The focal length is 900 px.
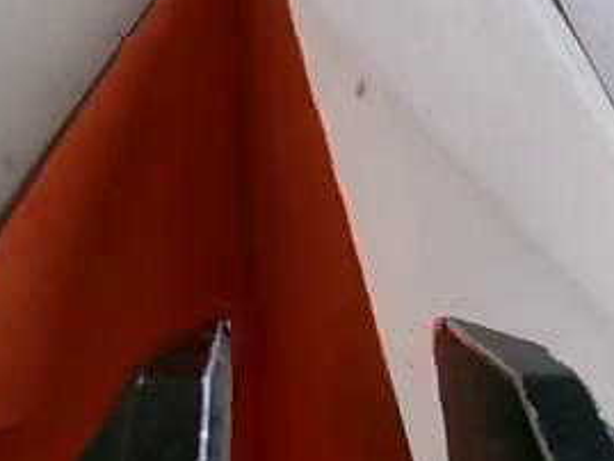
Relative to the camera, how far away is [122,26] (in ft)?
0.353

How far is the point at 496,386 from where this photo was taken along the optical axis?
3.20 inches

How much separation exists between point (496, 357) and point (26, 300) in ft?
0.163

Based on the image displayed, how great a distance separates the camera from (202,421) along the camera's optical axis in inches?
2.84

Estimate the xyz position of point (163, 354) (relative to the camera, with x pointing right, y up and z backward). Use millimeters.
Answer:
(-13, -11, -81)

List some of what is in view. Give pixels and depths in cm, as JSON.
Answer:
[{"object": "paper", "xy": [128, 270], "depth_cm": 10.7}]

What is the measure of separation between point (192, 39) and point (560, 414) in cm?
6.6

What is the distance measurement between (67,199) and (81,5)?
2.2 centimetres

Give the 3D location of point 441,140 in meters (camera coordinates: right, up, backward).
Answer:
(0.025, 0.016, -0.169)

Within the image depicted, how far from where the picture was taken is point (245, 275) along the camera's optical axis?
12.1 cm

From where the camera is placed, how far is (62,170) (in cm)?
10.0

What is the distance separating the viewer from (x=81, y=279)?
0.334 ft

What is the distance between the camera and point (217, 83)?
0.118m

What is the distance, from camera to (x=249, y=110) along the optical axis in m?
0.120
